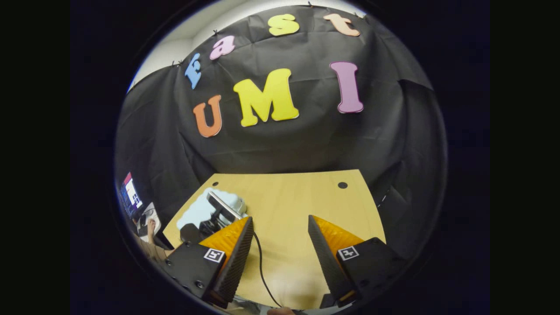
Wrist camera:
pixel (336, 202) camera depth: 21.5 inches
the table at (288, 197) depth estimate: 25.7 inches
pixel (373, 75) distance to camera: 19.1 inches
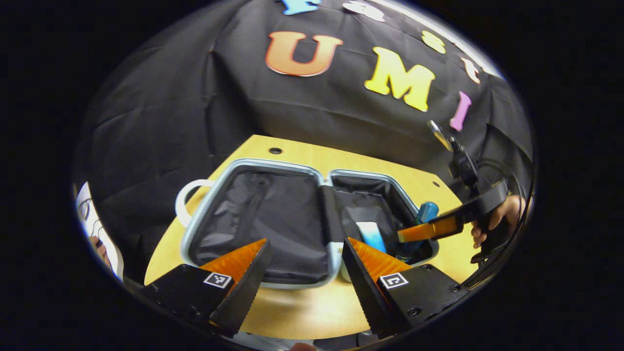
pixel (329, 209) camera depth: 11.0 inches
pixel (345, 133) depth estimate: 25.8 inches
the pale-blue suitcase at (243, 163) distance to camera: 13.4 inches
